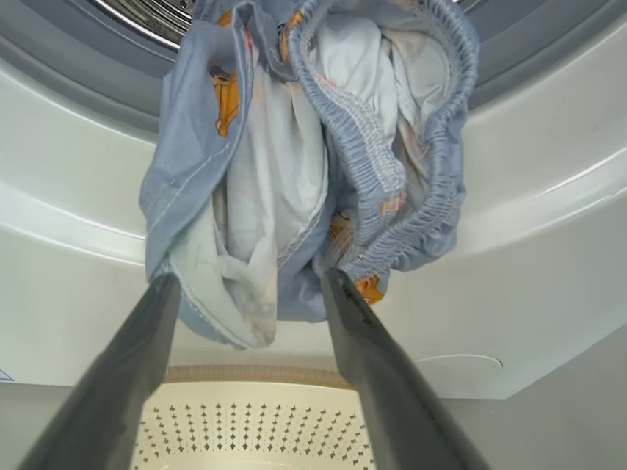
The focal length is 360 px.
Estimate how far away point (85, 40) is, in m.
0.195
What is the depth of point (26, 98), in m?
0.155
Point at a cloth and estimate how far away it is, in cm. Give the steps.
Pixel: (302, 183)
Edges: (159, 141), (462, 172)
Span in the image = √((462 − 159)² + (172 − 141)²) = 305 px
Actual span ≈ 11.4 cm
Distance = focal length × actual span / span in the image = 360 × 11.4 / 305 = 13.5 cm
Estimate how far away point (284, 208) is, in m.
0.146
